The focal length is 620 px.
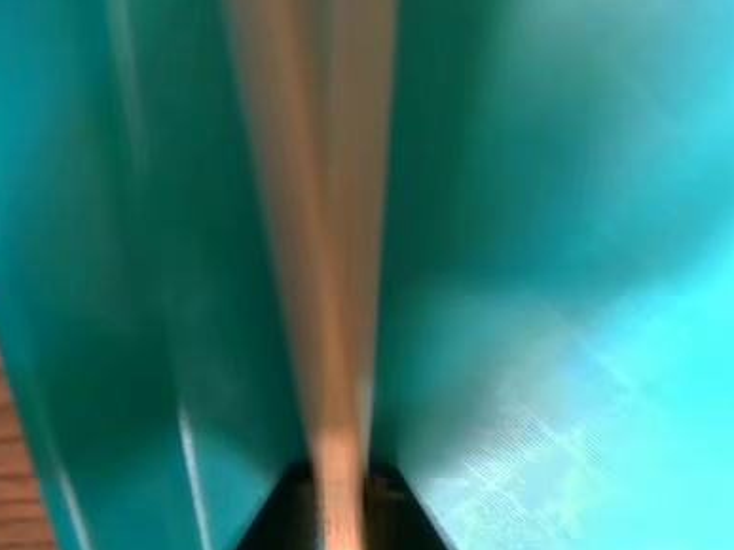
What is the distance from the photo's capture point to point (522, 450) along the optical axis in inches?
3.69

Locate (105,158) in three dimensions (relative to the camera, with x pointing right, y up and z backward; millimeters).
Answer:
(-34, 15, -79)

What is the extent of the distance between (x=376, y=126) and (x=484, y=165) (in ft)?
0.047

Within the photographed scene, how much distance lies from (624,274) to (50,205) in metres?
0.076

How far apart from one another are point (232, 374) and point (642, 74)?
0.223 feet

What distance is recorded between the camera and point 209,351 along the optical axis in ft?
0.300

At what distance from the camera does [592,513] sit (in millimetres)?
98

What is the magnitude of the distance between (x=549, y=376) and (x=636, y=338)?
0.042 feet

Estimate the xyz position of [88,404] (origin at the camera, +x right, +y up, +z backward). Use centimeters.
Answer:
(-4.3, -2.0, -9.3)

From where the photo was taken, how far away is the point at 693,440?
3.59 inches

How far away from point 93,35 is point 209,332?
0.139 ft

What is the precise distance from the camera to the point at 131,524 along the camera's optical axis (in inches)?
4.04

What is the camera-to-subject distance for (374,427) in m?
0.094

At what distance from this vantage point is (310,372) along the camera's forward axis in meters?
0.091

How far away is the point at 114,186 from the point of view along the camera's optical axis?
81 mm

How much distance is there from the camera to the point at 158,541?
105mm

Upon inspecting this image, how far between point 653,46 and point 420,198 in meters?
0.032

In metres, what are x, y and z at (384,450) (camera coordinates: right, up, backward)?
(0.003, -0.027, -0.095)
